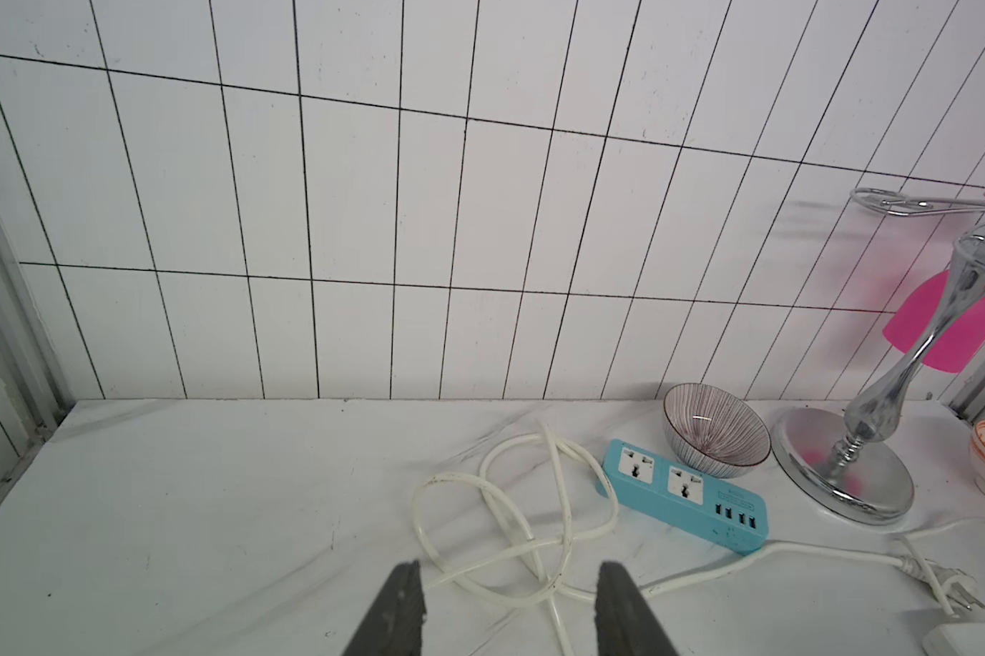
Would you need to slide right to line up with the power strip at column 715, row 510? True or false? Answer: true
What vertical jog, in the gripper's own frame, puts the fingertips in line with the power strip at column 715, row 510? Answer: down 27.2cm
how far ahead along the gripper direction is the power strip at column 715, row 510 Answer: 26.2cm
